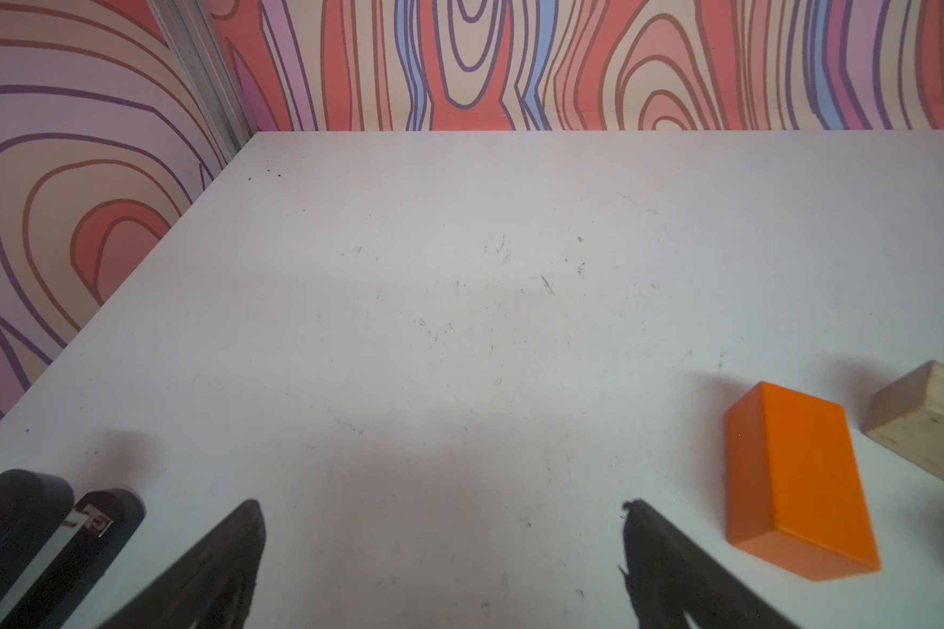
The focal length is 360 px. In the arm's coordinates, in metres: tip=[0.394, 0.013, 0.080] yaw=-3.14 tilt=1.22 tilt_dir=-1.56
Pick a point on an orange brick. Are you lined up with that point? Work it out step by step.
Orange brick: at (798, 479)
Where the gripper would land if lowered straight down: (444, 573)
Offset right in the image ≈ 0.131 m
Offset up in the image ≈ 0.021 m
Image right, in the arm's axes = (cos(yaw), sin(yaw)) = (cos(-3.14), sin(-3.14)) = (-1.000, -0.002)
Image up, in the arm's axes = (-sin(yaw), cos(yaw)) = (0.002, -1.000)
Move = offset right · image right + offset up · image up = 0.131 · (-1.000, -0.002) + 0.021 · (0.002, -1.000) = (-0.131, -0.021) m
New position = tip + move = (0.394, 0.013) + (-0.131, -0.021) = (0.263, -0.008) m
Distance to move = √((-0.131)² + (-0.021)²) = 0.133 m
Lined up (within 0.02 m)? 0.133 ≥ 0.02, so no
